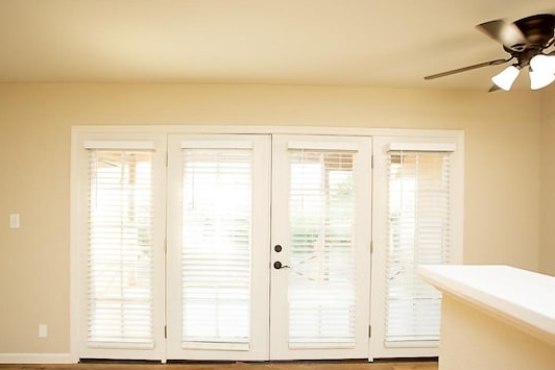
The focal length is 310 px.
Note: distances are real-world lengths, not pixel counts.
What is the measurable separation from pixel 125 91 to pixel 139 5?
1.22m

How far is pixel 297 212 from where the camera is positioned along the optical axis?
2.70 m

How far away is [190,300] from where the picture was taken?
2608 mm

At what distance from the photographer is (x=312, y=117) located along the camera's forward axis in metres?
2.78

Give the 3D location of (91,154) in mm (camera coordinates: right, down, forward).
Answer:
(-1641, -264, 2645)

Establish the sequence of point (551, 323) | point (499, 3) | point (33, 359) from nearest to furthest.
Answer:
point (551, 323), point (499, 3), point (33, 359)

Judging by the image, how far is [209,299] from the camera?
2.61 m

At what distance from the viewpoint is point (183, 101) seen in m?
2.72

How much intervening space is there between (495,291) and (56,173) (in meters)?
3.12

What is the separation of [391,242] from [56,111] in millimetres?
3193

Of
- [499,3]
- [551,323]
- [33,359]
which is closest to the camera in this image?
[551,323]

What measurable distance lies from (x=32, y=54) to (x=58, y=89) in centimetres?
58

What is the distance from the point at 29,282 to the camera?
8.40ft

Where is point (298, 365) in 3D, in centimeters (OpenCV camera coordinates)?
(18, 156, 261)

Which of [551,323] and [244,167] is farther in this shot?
[244,167]

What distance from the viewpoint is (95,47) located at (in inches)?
81.3

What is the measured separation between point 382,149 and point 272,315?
1.76 meters

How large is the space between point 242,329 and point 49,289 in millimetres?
1732

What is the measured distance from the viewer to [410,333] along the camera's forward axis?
2750 mm

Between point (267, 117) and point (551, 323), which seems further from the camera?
point (267, 117)

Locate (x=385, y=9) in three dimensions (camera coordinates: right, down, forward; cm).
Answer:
(58, -94, 173)

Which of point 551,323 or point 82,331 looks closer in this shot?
point 551,323

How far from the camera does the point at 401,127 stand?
2843mm
